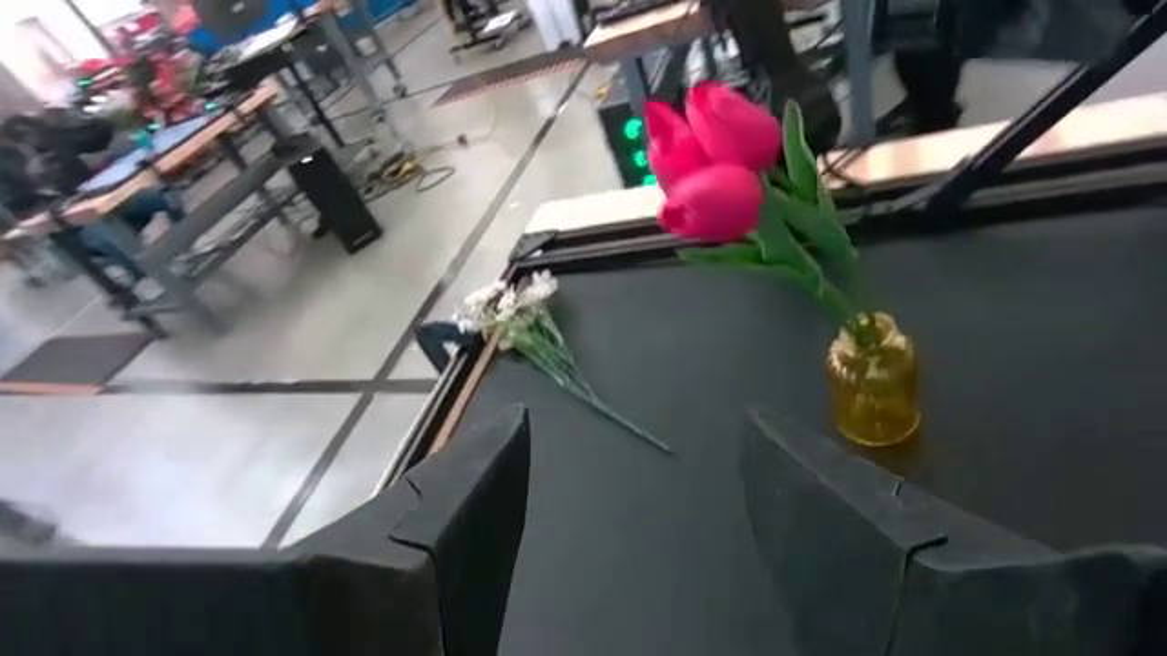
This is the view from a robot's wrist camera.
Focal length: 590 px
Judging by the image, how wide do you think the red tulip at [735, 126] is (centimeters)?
around 3.0 centimeters
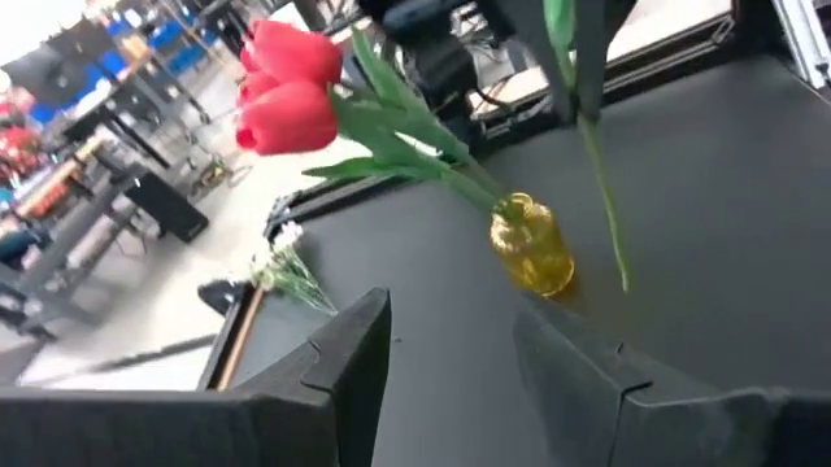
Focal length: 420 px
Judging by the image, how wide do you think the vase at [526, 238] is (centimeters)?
around 5.6 centimeters
